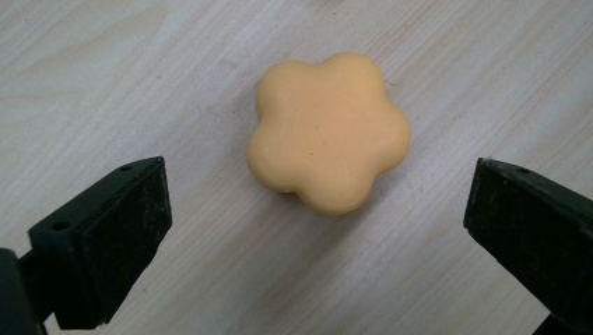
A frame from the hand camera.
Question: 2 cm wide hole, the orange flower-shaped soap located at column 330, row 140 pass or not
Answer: No

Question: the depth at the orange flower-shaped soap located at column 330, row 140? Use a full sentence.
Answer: From the lens, the orange flower-shaped soap located at column 330, row 140 is about 11.1 cm away.

